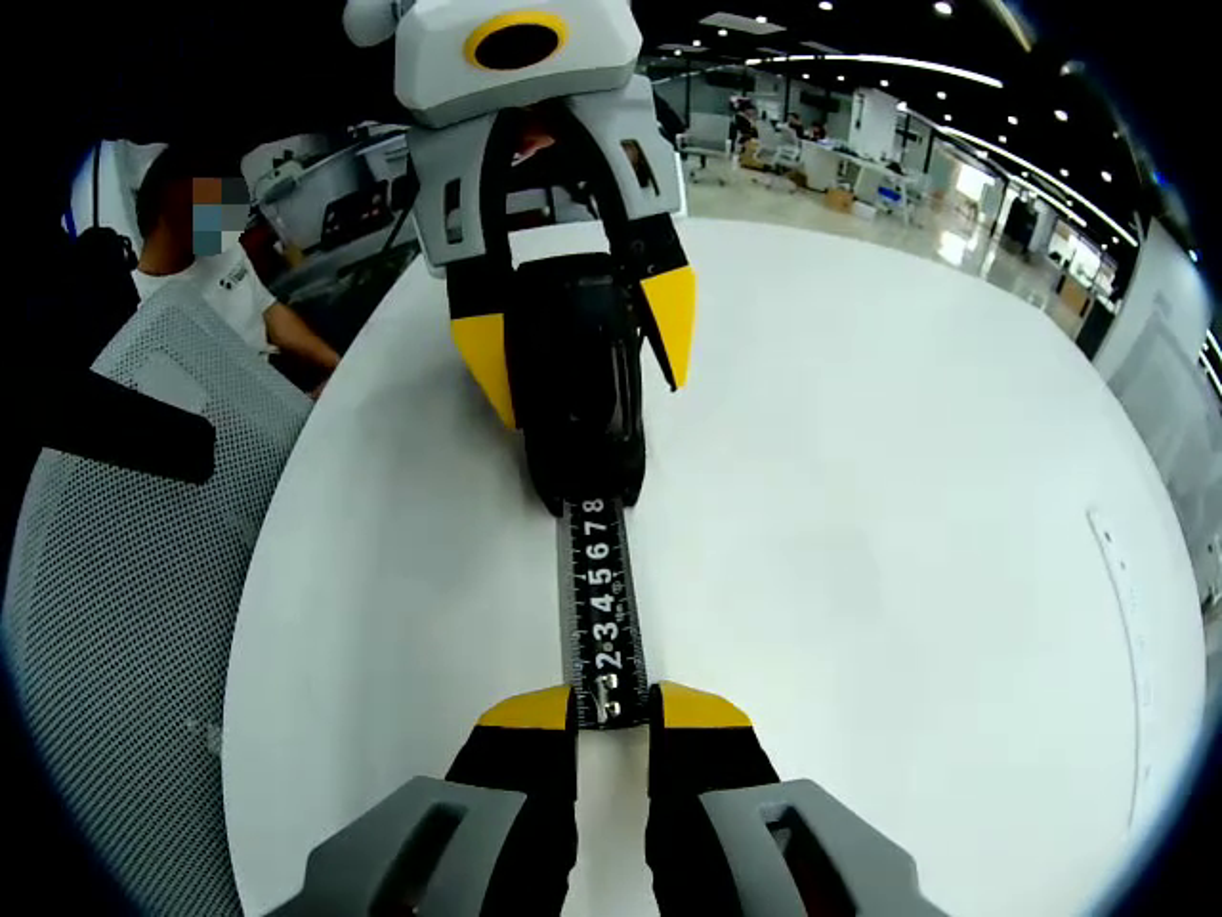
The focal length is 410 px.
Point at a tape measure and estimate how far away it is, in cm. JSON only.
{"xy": [608, 679], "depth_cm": 11.8}
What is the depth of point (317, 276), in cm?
77.0
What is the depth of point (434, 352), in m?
0.249
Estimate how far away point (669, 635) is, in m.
0.139
